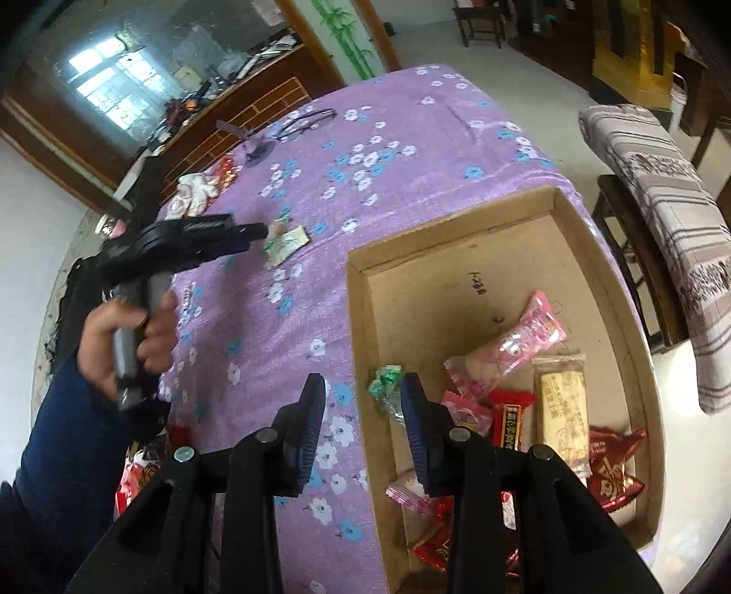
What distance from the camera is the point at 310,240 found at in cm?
33.4

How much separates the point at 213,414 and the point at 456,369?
288 millimetres

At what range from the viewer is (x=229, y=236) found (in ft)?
0.77

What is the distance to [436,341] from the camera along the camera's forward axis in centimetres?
22.3

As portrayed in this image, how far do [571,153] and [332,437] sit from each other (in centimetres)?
159.2

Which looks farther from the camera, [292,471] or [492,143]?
[492,143]

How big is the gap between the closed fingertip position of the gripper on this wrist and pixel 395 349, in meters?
0.11

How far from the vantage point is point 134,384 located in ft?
0.55

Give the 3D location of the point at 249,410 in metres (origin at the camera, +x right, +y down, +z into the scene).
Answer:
(-0.126, 0.114, 0.278)

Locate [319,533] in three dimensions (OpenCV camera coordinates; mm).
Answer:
(-41, 210, 197)

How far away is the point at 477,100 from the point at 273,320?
16.87 inches

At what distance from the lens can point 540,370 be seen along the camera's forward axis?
0.18 metres

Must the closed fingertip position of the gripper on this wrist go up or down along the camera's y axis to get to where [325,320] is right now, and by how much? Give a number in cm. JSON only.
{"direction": "up", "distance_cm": 2.3}

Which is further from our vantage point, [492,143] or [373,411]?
[492,143]

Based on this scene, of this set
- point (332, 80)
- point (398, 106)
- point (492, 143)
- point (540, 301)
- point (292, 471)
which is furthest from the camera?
point (332, 80)

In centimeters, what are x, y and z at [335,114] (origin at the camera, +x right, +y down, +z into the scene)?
(-5.4, -37.5, 45.1)

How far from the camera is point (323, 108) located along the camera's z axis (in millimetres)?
470

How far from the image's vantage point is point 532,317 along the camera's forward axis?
17.7 cm

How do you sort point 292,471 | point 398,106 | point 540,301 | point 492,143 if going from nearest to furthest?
1. point 292,471
2. point 540,301
3. point 492,143
4. point 398,106

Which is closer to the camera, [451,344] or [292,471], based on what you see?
[292,471]

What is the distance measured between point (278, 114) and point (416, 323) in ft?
3.74

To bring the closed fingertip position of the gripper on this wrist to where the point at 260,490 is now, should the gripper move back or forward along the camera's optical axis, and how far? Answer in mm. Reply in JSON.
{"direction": "back", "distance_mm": 74}

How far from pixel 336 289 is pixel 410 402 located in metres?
0.20

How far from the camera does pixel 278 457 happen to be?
0.238 ft

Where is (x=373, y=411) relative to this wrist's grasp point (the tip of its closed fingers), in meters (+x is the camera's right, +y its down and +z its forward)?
(0.007, 0.044, 0.078)

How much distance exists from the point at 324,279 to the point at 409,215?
0.12 m

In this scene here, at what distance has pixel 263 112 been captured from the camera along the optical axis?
0.90m
